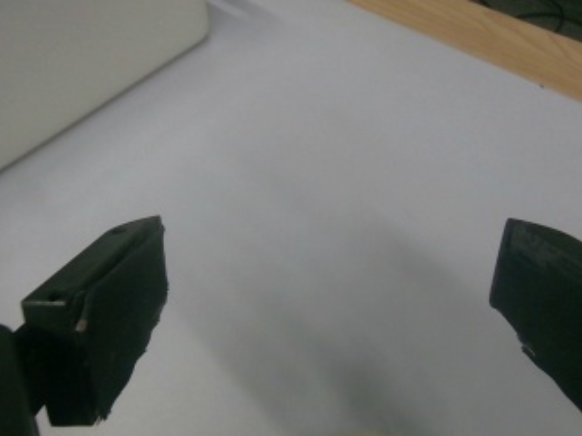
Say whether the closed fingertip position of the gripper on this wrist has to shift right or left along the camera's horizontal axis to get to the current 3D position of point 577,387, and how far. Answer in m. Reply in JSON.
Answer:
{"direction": "right", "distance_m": 0.045}

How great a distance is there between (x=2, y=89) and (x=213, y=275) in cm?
15.7

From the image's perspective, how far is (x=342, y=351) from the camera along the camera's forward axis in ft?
0.60

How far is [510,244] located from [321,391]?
0.382 ft

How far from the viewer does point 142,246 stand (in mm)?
70

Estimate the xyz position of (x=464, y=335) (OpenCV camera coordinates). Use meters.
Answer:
(0.081, 0.054, 0.183)

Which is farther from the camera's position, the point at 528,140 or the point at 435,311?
the point at 528,140

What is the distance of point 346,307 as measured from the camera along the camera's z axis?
193mm

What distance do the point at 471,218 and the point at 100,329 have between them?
0.20 metres

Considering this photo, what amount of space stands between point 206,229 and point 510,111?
207 mm

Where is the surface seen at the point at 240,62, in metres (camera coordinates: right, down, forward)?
(-0.038, -0.117, 0.297)

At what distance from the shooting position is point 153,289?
74 mm

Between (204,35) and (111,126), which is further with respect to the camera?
(204,35)

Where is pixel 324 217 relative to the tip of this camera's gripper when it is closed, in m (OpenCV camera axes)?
(0.011, -0.007, 0.109)

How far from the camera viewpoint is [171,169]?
0.24 metres

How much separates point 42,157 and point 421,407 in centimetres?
26.3

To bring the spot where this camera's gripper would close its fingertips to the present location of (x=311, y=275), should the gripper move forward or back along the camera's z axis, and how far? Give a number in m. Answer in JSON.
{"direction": "forward", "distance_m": 0.091}

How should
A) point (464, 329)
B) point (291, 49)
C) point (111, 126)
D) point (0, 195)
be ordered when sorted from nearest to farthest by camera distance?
point (464, 329)
point (0, 195)
point (111, 126)
point (291, 49)

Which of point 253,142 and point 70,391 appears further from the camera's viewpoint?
point 253,142

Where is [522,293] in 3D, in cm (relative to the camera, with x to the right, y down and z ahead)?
(5.0, 1.6, 8.5)

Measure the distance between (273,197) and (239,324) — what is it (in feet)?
0.25

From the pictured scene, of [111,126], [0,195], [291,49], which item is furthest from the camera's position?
[291,49]

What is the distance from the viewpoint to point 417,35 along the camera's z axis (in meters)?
0.30

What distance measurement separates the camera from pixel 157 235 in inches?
2.99

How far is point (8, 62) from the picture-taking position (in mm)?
211

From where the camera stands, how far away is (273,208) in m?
0.23

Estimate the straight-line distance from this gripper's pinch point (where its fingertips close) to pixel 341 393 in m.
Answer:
0.09
